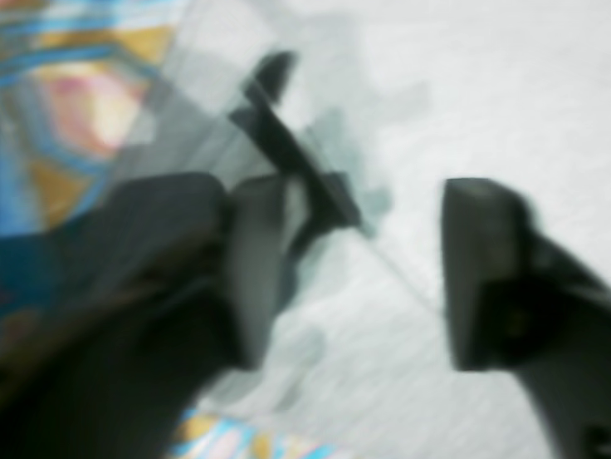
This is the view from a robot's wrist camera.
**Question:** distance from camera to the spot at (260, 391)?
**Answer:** 16.9 cm

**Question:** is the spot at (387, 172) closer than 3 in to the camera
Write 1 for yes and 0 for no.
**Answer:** 0

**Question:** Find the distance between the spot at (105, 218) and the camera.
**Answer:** 14.3 cm

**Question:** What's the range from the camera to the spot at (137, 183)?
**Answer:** 14.6 cm

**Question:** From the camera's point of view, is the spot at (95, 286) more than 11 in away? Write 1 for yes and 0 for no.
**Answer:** 0

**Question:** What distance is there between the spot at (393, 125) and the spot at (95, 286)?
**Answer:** 11.9 cm

